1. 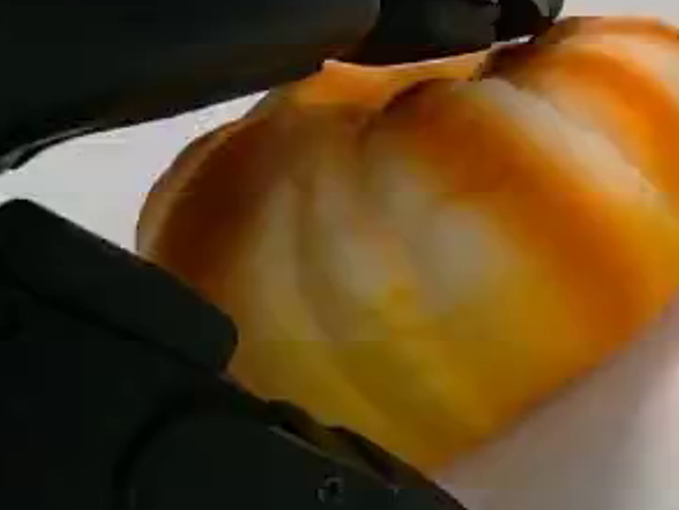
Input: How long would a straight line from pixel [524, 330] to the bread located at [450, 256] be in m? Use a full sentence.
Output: Pixel [524, 330] and the bread located at [450, 256] are 0.015 m apart.
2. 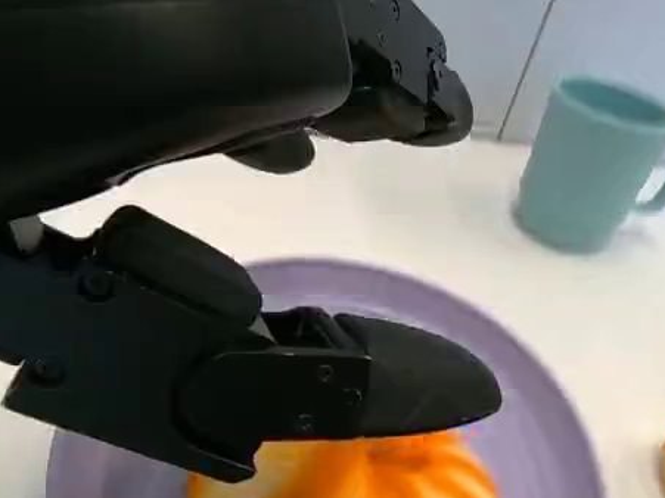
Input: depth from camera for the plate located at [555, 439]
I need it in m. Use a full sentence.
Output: The plate located at [555, 439] has a depth from the camera of 0.235 m.
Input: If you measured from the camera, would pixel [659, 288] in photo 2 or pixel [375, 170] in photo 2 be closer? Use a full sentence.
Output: Of pixel [375, 170] in photo 2 and pixel [659, 288] in photo 2, the one nearer the lens is pixel [659, 288] in photo 2.
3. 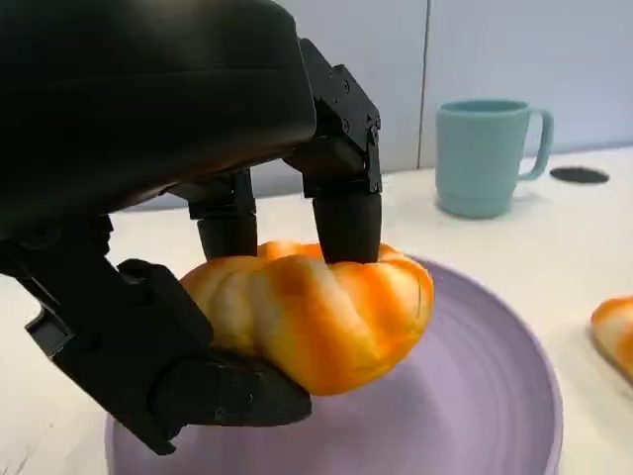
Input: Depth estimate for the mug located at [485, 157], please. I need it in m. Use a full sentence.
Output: The range from the camera to the mug located at [485, 157] is 0.324 m.
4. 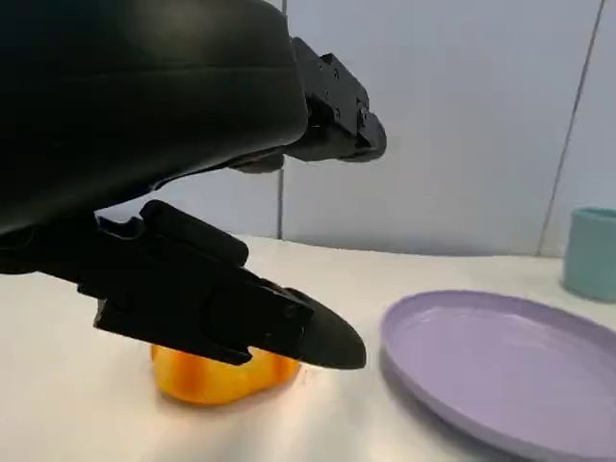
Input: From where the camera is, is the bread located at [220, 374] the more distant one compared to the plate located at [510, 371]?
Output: nope
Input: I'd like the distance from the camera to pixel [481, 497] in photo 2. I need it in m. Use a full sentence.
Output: In camera coordinates, pixel [481, 497] in photo 2 has a depth of 0.189 m.
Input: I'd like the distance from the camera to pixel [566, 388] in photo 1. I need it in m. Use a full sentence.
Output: Seen from the camera, pixel [566, 388] in photo 1 lies at a depth of 0.139 m.
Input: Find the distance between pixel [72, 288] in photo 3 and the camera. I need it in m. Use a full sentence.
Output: The camera is separated from pixel [72, 288] in photo 3 by 0.073 m.
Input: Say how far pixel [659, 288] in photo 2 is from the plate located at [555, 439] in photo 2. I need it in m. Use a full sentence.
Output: Taking depth into account, pixel [659, 288] in photo 2 and the plate located at [555, 439] in photo 2 are 0.182 m apart.
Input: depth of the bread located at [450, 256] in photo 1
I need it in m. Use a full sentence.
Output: The range from the camera to the bread located at [450, 256] in photo 1 is 0.124 m.
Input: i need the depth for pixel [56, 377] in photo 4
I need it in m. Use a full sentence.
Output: Measured from the camera, pixel [56, 377] in photo 4 is 0.258 m away.
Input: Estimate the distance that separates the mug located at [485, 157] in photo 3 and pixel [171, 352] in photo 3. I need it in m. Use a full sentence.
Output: The distance from the mug located at [485, 157] in photo 3 to pixel [171, 352] in photo 3 is 0.308 m.
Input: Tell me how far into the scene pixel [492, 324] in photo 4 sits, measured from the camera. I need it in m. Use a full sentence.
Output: Pixel [492, 324] in photo 4 appears at a camera distance of 0.351 m.
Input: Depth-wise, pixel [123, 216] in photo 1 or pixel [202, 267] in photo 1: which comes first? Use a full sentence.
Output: Weighing pixel [123, 216] in photo 1 against pixel [202, 267] in photo 1 for camera distance, the nearer is pixel [202, 267] in photo 1.
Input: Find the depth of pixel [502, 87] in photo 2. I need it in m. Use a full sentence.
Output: The distance between the lens and pixel [502, 87] in photo 2 is 0.465 m.
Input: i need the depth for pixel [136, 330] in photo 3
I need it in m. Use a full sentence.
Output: Seen from the camera, pixel [136, 330] in photo 3 lies at a depth of 0.080 m.
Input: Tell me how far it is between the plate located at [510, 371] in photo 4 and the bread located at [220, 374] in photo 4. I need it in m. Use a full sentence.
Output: The Euclidean distance from the plate located at [510, 371] in photo 4 to the bread located at [220, 374] in photo 4 measures 0.216 m.
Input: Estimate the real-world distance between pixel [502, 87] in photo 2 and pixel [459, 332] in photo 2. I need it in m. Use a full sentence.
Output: As the crow flies, pixel [502, 87] in photo 2 to pixel [459, 332] in photo 2 is 0.265 m.
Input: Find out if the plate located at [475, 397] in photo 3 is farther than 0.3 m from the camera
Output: nope
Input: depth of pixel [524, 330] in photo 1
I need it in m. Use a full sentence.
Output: Pixel [524, 330] in photo 1 appears at a camera distance of 0.126 m.
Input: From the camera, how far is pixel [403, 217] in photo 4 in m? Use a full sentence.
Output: Seen from the camera, pixel [403, 217] in photo 4 lies at a depth of 0.568 m.
